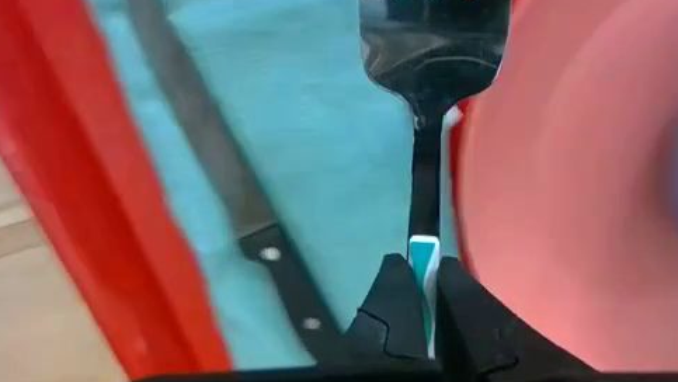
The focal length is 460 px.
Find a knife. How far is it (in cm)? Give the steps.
Position in the image: (264, 240)
Edge pixels: (205, 170), (241, 151)
Apparent span = sqrt((241 - 205)^2 + (170 - 151)^2) = 41 px
True span: about 1.9 cm
Depth = focal length * true span / apparent span = 460 * 1.9 / 41 = 21.3 cm
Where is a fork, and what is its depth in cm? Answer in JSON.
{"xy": [435, 35], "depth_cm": 10.1}
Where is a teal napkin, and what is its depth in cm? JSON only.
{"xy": [260, 2], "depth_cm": 18.1}
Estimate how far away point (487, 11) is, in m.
0.099
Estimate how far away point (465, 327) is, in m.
0.072
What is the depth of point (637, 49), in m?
0.205
